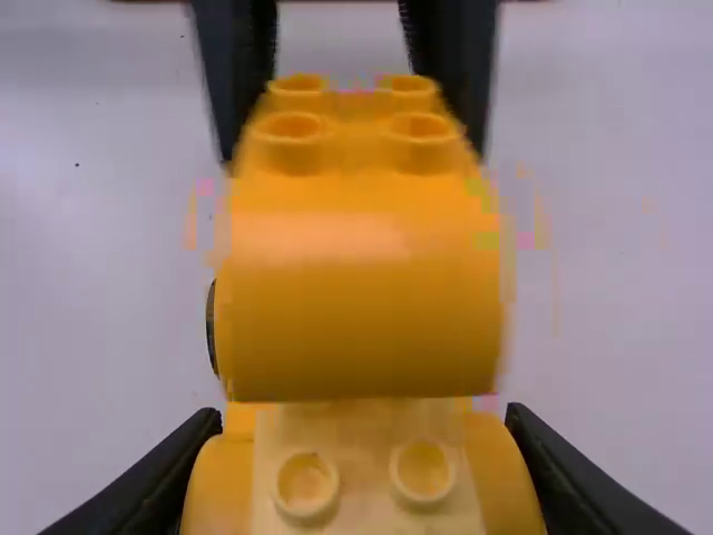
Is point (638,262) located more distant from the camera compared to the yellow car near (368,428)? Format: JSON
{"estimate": true}

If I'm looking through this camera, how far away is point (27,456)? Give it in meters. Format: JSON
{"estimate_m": 0.103}

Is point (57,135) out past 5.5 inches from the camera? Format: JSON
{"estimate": true}

